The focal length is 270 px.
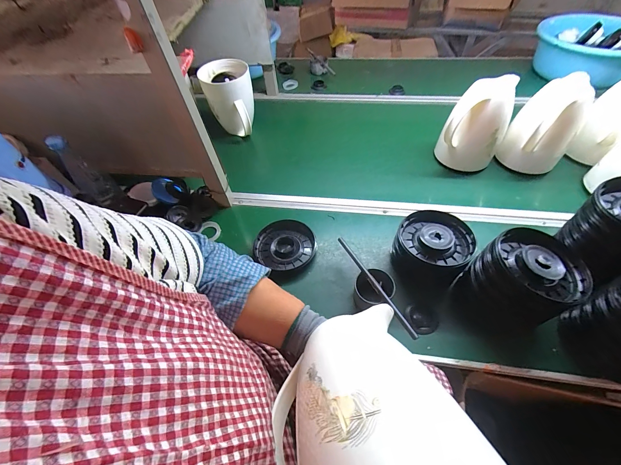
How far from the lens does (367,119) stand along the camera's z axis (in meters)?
0.848

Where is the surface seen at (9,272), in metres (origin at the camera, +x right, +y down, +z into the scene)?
(-0.164, 0.022, 0.150)

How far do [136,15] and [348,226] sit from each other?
0.538 m

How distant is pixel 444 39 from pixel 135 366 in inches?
99.75

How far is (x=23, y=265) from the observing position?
0.155 m

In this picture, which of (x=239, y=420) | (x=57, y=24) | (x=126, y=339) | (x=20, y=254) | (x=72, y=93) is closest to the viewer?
(x=20, y=254)

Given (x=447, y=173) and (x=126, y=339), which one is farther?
(x=447, y=173)

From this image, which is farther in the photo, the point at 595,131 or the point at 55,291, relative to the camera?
the point at 595,131

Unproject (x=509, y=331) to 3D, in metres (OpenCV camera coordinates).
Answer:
(0.367, 0.182, 0.505)

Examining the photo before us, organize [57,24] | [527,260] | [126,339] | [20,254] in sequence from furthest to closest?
[57,24]
[527,260]
[126,339]
[20,254]

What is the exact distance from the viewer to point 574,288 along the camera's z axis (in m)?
0.433

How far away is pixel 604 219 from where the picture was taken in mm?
485

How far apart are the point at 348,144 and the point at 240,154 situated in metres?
0.336

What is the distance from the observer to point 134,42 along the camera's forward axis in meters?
0.423

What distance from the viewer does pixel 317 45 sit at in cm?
191.3

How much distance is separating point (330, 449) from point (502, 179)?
2.596 ft

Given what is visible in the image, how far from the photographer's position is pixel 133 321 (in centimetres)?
20.9

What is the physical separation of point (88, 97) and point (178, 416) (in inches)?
25.24

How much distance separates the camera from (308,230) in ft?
2.140

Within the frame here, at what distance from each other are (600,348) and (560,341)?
0.050 m

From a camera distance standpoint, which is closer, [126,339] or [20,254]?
[20,254]

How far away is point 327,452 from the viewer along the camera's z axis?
0.628 ft

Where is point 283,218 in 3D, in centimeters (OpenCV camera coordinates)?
(-6.5, -3.4, 66.5)
